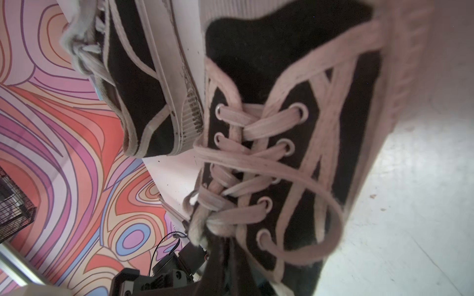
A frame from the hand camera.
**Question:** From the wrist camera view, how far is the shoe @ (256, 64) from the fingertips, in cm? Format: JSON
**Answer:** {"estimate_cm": 9.0}

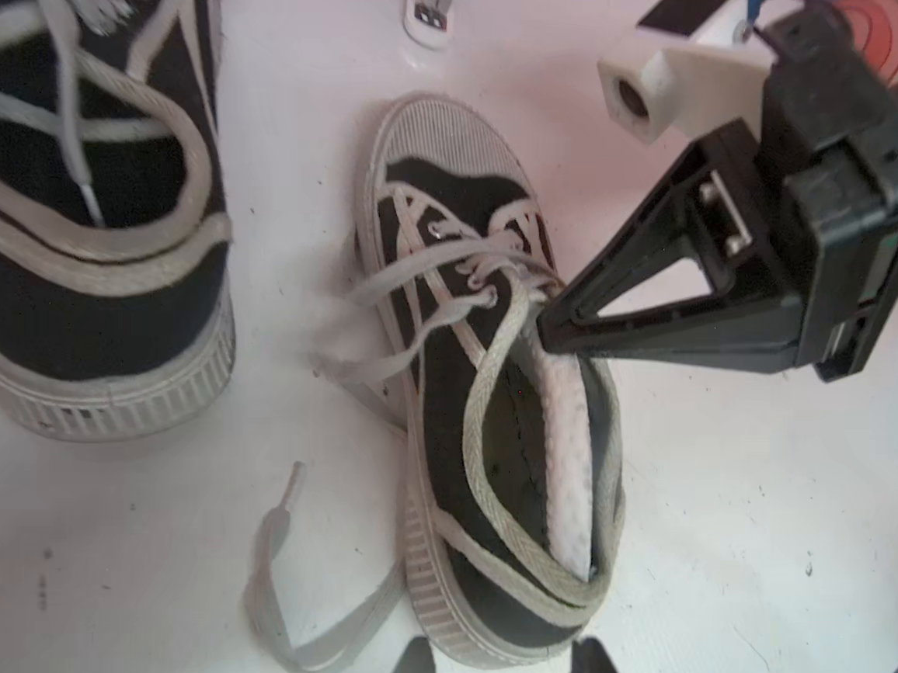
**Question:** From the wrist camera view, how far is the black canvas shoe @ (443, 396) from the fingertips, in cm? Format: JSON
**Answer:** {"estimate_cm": 9.9}

